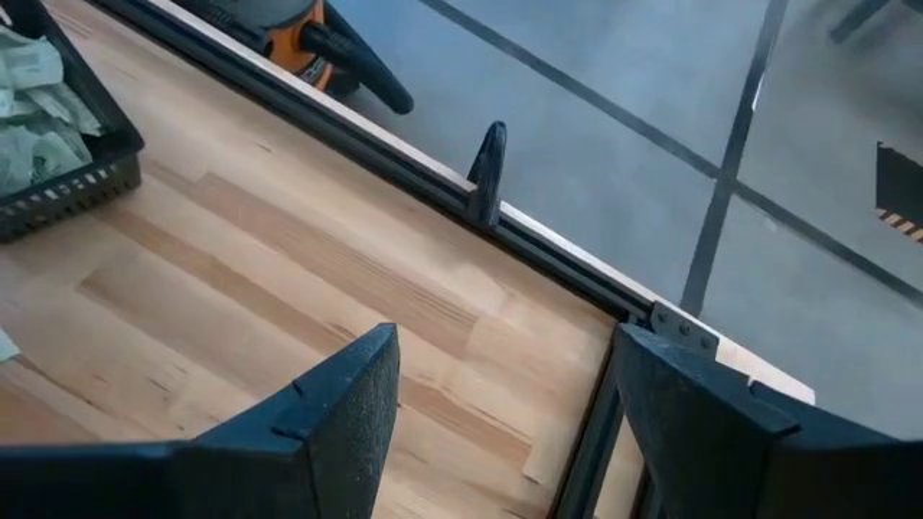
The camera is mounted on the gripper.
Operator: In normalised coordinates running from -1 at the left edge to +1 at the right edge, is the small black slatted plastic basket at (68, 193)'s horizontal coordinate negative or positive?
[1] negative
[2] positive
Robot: [1]
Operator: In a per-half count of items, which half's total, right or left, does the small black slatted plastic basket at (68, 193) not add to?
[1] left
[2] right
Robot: [2]
